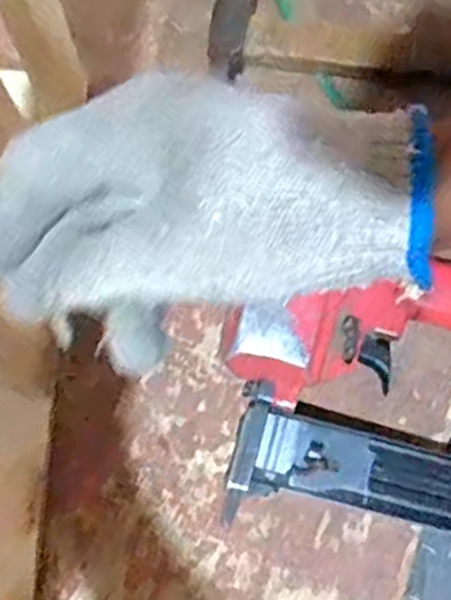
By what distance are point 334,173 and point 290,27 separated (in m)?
0.333

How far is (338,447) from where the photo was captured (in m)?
0.452

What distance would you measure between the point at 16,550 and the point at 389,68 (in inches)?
15.51

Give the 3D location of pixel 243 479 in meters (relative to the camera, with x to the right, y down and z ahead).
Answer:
(0.011, 0.105, 0.443)

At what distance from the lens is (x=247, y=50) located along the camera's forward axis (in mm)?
524

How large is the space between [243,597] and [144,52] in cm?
38.6

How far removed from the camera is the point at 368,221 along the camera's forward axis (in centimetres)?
22.3

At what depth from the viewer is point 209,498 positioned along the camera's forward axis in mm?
478

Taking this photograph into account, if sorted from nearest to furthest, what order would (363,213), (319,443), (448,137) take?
1. (363,213)
2. (319,443)
3. (448,137)

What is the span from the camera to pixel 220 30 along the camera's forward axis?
52.4cm

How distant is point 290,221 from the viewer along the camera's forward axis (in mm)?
222

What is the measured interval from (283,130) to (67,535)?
33.9 cm

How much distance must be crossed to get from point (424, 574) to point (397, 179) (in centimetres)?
33.4

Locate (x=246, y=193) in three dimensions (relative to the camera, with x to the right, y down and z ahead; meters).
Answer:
(0.006, -0.030, 0.219)

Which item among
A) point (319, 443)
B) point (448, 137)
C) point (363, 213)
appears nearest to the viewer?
point (363, 213)

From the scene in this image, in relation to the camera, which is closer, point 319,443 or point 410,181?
point 410,181

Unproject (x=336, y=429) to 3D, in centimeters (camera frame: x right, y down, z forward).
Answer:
(6.7, 7.8, 45.4)

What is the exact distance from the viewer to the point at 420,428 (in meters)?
0.477

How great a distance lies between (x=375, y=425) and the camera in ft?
1.574

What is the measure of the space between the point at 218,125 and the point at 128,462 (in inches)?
12.05

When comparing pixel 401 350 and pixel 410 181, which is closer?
pixel 410 181

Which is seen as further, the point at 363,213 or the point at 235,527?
the point at 235,527

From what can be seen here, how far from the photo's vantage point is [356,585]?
45.9 cm
